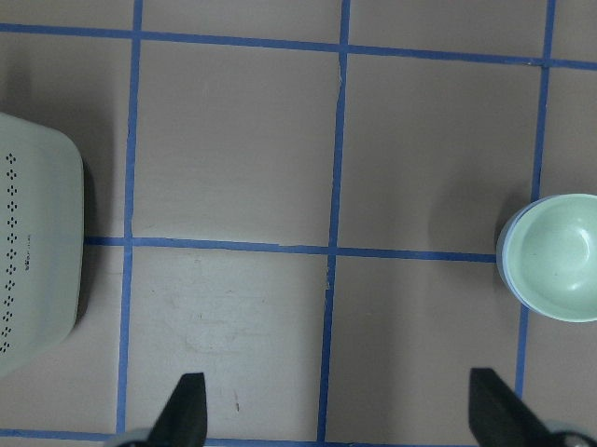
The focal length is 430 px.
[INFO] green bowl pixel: (560,256)
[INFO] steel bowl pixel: Not in view
